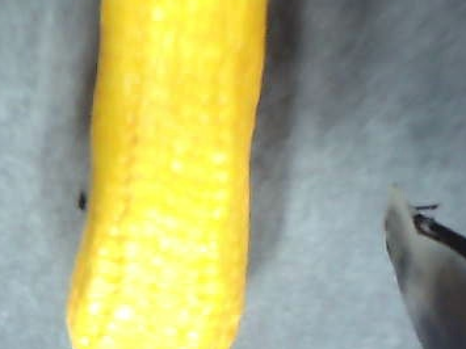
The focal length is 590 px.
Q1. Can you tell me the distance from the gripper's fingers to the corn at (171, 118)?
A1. approximately 0.023 m

